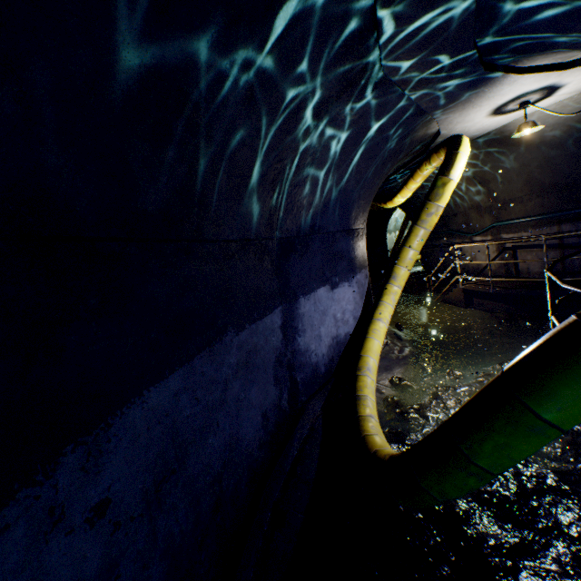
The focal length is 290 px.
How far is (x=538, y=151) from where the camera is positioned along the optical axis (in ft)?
22.2

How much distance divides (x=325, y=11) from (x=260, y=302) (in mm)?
2753

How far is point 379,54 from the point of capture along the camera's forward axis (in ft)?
10.2

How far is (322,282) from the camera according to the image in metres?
5.19

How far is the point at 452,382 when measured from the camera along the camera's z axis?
5133 millimetres

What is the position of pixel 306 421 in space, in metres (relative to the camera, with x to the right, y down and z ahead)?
(0.23, 1.89, 4.19)

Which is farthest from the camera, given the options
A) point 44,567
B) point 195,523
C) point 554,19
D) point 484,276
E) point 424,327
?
point 484,276

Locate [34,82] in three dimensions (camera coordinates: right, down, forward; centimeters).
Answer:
(-93, -76, 106)

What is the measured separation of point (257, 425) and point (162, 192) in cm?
251

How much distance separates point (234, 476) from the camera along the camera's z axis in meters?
2.59

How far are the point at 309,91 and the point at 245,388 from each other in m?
3.14

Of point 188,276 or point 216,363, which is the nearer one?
point 188,276

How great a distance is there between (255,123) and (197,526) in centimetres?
324

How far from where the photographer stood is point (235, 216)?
3.01 meters

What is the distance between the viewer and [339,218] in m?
5.47

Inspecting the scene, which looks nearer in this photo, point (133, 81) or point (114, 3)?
point (114, 3)

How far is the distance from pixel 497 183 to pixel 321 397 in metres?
7.94

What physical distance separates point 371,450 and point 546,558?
1.45 m

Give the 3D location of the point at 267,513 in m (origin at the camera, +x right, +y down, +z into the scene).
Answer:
(-0.23, 2.20, 2.87)

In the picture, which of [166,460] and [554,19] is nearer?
[166,460]

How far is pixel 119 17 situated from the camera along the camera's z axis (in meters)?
1.24

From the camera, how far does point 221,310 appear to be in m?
2.81

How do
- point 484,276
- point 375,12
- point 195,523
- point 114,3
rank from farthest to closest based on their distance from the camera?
point 484,276
point 375,12
point 195,523
point 114,3
